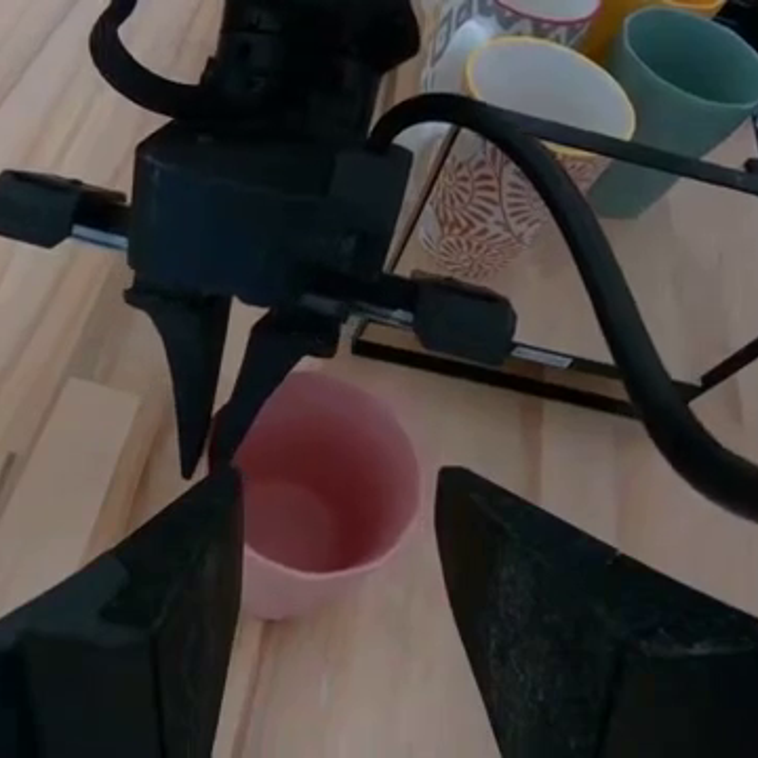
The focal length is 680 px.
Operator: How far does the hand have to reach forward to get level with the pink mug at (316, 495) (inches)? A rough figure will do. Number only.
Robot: 8
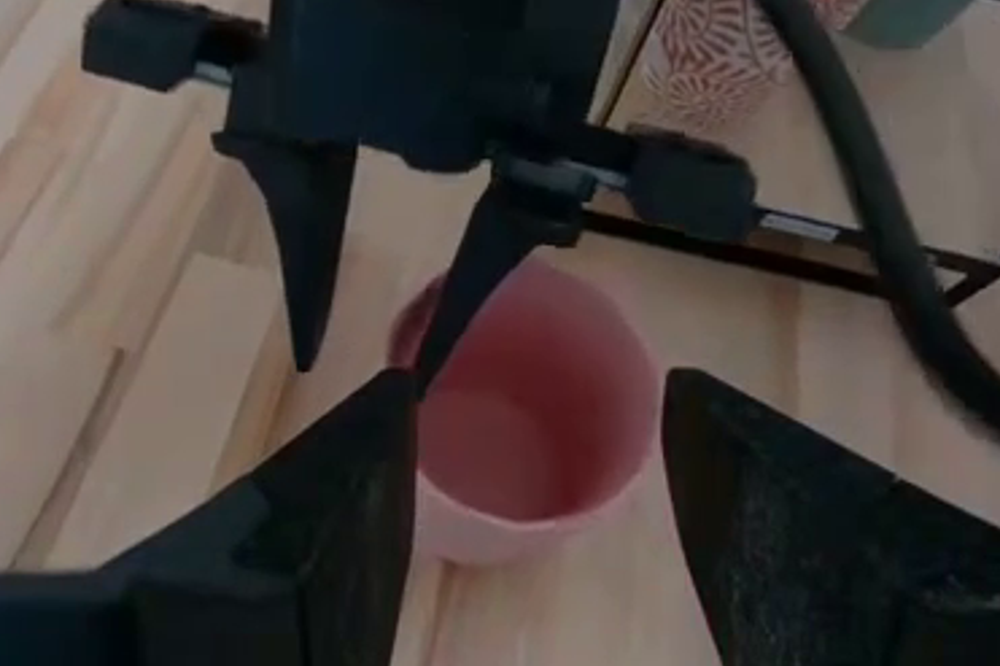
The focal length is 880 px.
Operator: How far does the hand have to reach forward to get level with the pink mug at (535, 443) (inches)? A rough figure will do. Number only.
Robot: 8
